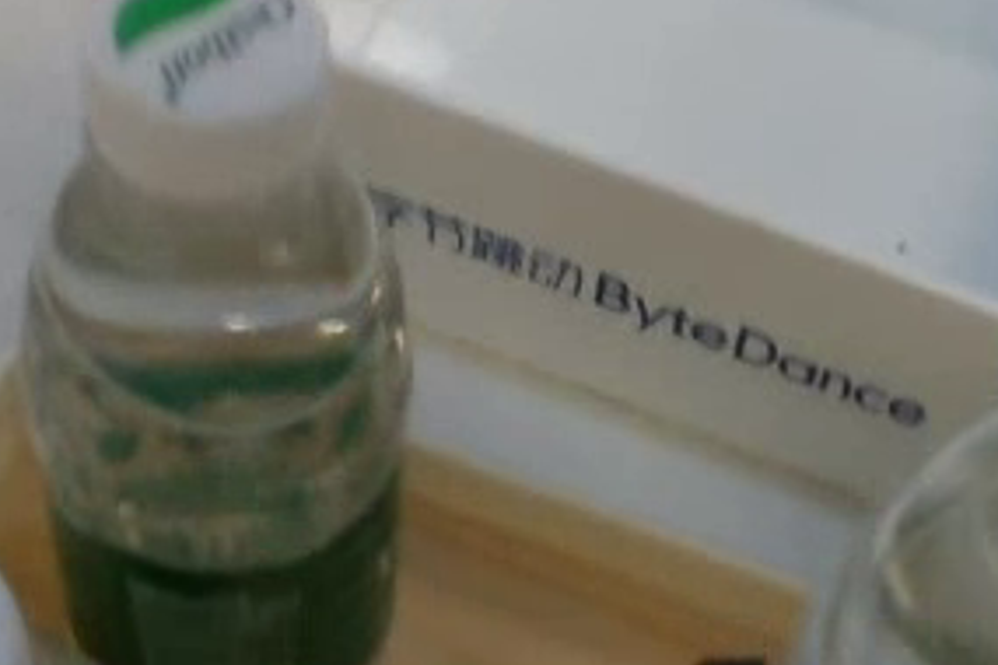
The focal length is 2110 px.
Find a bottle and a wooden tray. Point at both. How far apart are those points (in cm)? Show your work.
Bottle: pixel (211, 341), depth ≈ 29.5 cm
Wooden tray: pixel (555, 624), depth ≈ 43.5 cm
Difference in the image plane ≈ 6.9 cm
Depth difference = 43.5 - 29.5 = 14.0 cm
Total distance = sqrt(difference in the image plane^2 + depth difference^2) = sqrt(6.9^2 + 14.0^2) = 15.6 cm
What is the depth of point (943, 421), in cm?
43.2
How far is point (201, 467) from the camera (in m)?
0.312
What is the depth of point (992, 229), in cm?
50.6
